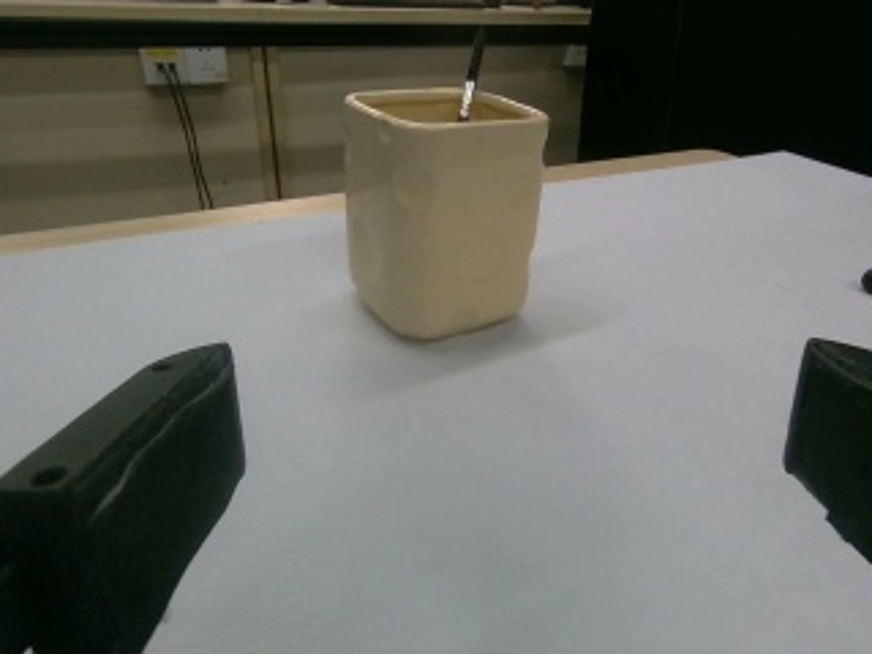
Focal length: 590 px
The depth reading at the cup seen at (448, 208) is 26.2 centimetres.
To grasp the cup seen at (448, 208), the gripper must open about 9.7 centimetres.
